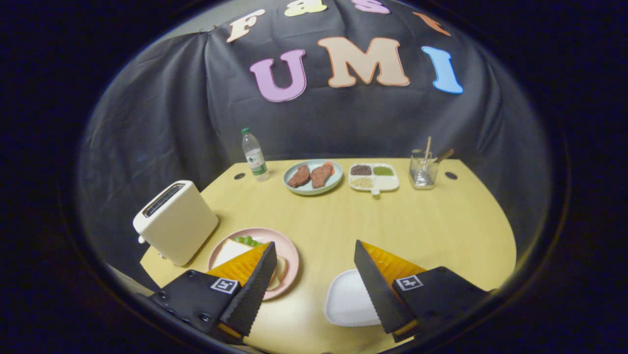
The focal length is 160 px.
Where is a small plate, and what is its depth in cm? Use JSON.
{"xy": [306, 191], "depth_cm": 47.0}
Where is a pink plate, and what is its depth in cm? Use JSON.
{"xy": [265, 235], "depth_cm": 33.6}
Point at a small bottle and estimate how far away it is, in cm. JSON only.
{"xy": [253, 155], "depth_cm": 54.1}
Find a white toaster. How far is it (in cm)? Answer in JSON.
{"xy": [182, 214], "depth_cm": 27.2}
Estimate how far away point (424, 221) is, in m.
0.327
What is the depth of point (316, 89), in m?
0.551
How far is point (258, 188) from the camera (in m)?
0.559
